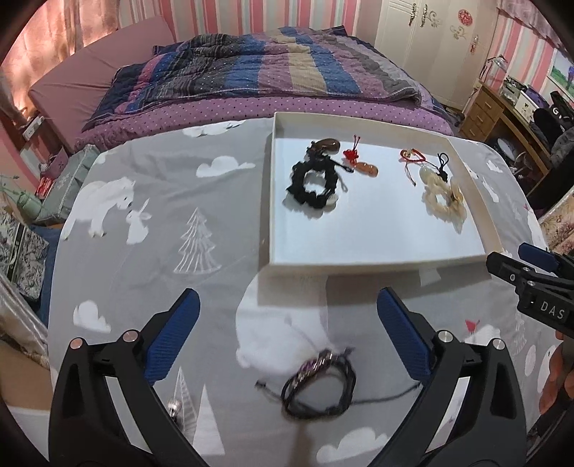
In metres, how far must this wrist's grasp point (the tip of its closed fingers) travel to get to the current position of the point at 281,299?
0.082

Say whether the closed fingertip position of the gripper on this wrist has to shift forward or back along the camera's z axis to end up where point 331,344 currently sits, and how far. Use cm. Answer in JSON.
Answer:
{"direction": "forward", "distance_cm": 5.5}

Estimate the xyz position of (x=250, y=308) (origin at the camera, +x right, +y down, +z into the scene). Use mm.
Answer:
(-35, 75, 200)

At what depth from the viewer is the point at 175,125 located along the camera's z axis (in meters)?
0.848

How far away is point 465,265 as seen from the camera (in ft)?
0.744

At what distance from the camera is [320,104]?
87.3cm

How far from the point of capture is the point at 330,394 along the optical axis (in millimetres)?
160

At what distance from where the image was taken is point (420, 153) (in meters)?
0.316

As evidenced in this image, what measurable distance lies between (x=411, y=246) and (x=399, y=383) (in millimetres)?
158

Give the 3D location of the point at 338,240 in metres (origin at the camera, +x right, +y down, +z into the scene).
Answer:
(0.057, 0.013, 0.238)

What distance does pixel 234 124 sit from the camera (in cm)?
33.7

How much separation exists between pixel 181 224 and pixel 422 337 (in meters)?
0.252

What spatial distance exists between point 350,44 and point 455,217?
205.7 cm

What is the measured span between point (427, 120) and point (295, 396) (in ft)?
4.115

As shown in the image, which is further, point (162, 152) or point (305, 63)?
point (305, 63)

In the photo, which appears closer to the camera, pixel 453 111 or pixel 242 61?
pixel 242 61

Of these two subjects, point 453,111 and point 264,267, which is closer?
point 264,267

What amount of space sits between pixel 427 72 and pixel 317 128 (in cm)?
261.5

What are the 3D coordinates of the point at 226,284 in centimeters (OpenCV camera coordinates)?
(-6.0, 5.5, 21.0)

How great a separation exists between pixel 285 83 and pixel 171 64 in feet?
2.840

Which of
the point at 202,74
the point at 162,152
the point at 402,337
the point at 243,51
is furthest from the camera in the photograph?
the point at 243,51

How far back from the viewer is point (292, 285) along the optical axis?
0.213m

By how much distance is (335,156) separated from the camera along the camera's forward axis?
0.995ft

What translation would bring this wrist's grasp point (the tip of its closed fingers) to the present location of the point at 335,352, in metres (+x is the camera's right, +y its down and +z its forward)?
(0.046, 0.080, 0.051)

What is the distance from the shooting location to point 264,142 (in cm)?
31.1

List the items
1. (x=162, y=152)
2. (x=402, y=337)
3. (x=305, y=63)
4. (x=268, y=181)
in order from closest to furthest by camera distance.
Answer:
(x=402, y=337), (x=268, y=181), (x=162, y=152), (x=305, y=63)

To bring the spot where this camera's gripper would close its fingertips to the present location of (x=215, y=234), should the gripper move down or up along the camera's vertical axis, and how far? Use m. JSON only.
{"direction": "up", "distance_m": 0.029}
